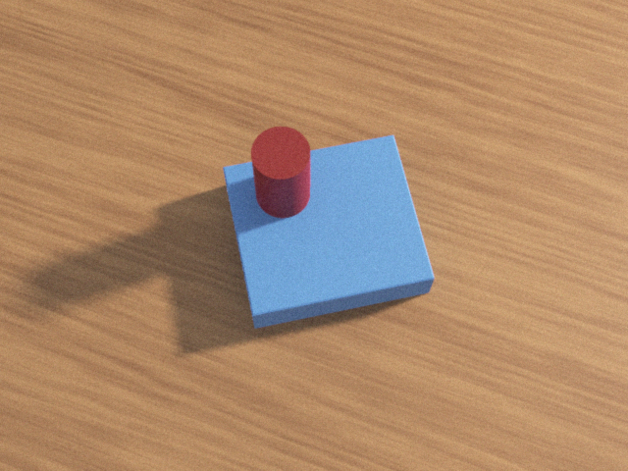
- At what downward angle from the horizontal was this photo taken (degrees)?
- 67°
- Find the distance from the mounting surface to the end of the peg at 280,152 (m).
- 0.033 meters
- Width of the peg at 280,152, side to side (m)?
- 0.021 meters
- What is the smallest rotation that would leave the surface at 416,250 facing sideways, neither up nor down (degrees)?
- 90°
